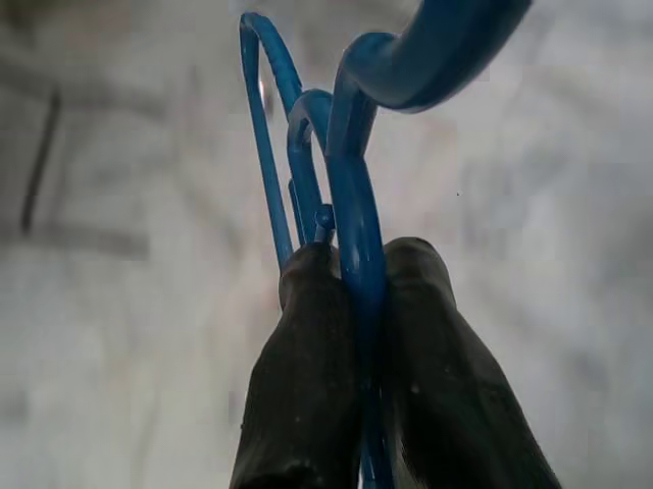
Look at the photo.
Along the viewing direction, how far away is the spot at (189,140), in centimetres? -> 87.7
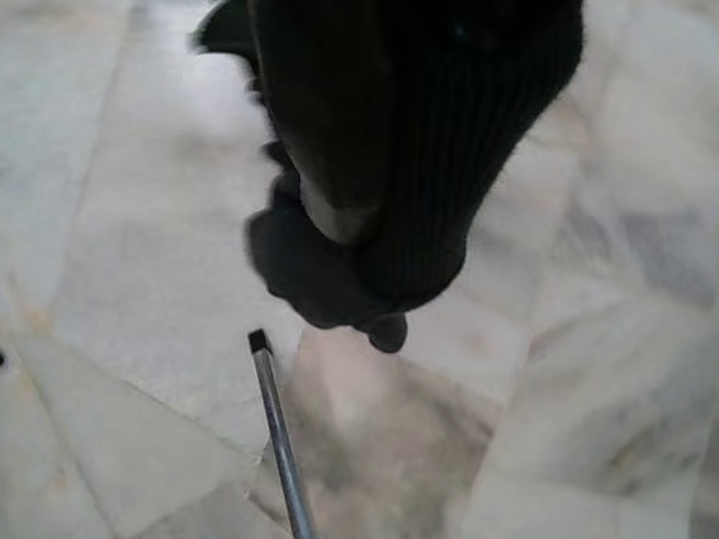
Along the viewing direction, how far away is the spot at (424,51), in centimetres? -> 9.3
